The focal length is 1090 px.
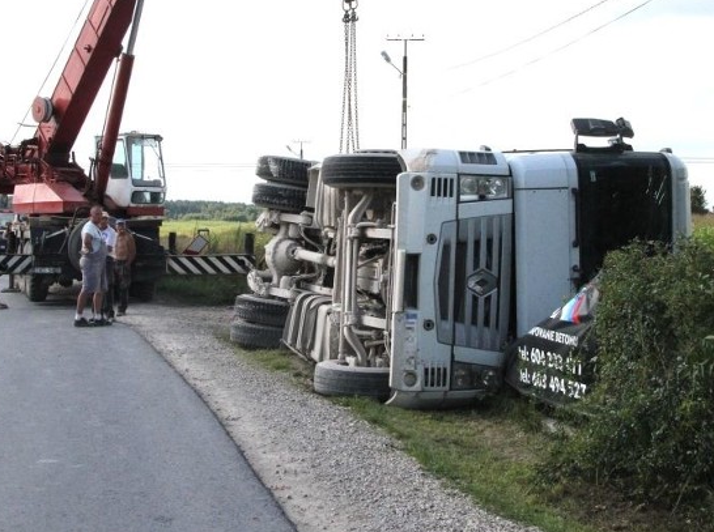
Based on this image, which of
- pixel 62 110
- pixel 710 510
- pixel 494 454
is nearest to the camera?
pixel 710 510

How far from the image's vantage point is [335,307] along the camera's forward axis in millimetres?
10927

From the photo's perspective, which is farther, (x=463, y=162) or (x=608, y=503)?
(x=463, y=162)

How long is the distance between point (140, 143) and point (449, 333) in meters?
15.3

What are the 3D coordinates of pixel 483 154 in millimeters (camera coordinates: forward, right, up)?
(9743, 1125, 991)

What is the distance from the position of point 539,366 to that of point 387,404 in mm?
1644

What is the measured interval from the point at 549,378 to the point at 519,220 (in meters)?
1.84

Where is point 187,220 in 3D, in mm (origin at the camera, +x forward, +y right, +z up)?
(71650, -11036, 2982)

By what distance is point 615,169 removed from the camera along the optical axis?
9.90 m

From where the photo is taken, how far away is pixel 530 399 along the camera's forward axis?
29.3 feet

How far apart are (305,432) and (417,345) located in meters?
1.39

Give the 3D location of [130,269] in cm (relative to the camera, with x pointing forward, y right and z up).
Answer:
(2002, -413, -7)

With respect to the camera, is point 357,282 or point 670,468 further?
point 357,282

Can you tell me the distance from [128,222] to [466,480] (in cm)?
1547

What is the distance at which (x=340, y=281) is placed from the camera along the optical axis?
11115mm

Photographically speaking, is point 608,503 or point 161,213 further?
point 161,213

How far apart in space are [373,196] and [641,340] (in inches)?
186

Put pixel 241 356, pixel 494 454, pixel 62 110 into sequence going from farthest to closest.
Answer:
pixel 62 110
pixel 241 356
pixel 494 454

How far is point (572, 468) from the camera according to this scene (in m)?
6.77

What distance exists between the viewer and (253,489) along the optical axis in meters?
6.85

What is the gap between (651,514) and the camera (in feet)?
20.5

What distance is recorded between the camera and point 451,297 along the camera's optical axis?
949cm

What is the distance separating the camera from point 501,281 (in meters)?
9.72
